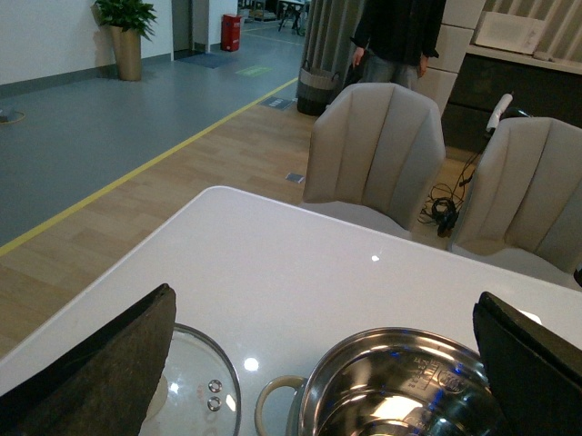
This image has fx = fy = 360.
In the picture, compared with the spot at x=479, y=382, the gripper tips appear higher.
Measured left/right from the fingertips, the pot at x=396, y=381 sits 10.3 cm right.
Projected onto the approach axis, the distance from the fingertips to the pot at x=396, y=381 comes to 16.6 cm.
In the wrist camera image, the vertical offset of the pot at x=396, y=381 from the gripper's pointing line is 26.2 cm down.
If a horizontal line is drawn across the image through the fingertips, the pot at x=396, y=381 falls below it.
